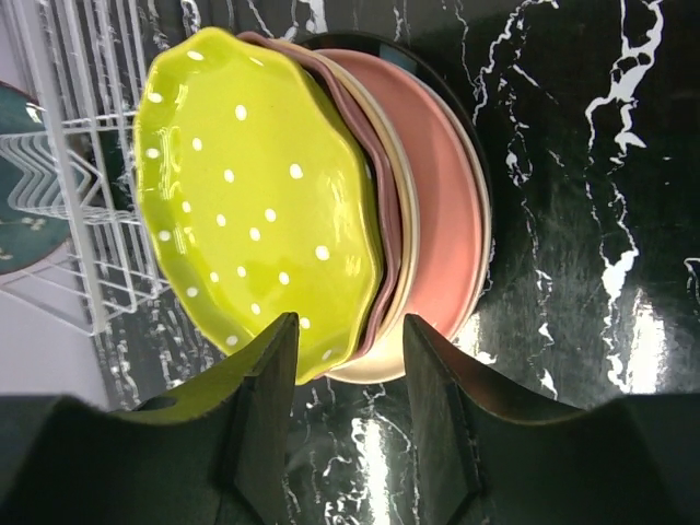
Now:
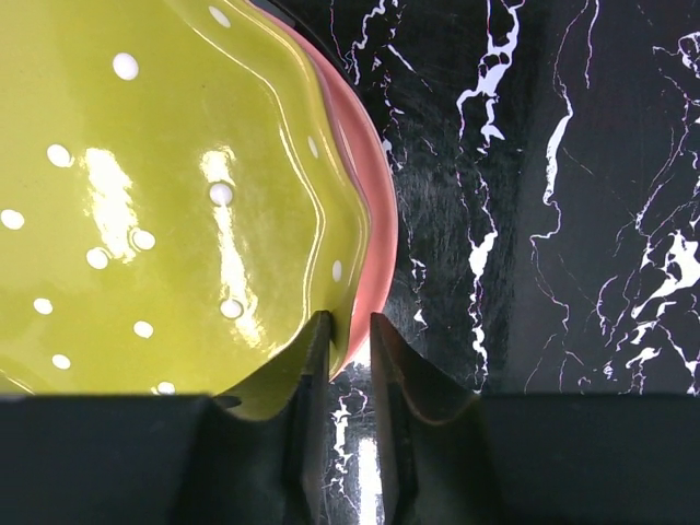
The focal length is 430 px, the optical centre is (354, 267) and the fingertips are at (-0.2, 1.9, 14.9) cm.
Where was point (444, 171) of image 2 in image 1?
[571, 182]
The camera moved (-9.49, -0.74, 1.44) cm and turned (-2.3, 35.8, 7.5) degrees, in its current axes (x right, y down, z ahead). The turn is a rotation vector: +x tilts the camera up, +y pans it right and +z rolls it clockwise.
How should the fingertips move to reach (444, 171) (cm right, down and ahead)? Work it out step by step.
In image 1: (571, 182)
Lens distortion: small
With the camera's turn undone = (571, 182) rotated by (2.3, -35.8, -7.5) degrees = (274, 164)
Disparity in x = 274 - 444 = -170 px
Pixels from centre = 274 - 354 = -80 px
Depth = (focal length · move right - pixels from centre · move ahead) / disparity = (430 · (-9.49) - (-80) · 1.44) / (-170) = (-4080.7 - (-115.2)) / (-170) = -3965.5 / (-170) = 23.3 cm
Right of the camera = (x - centre x) · depth / focal length = (444 - 354) · 23.3 / 430 = 4.9 cm
Down from the camera = (y - centre y) · depth / focal length = (171 - 267) · 23.3 / 430 = -5.2 cm
Offset = (right, down, depth) - fingertips = (4.9, -5.2, 23.3) - (-0.2, 1.9, 14.9) = (5.1, -7.1, 8.4) cm
Between the fingers? no
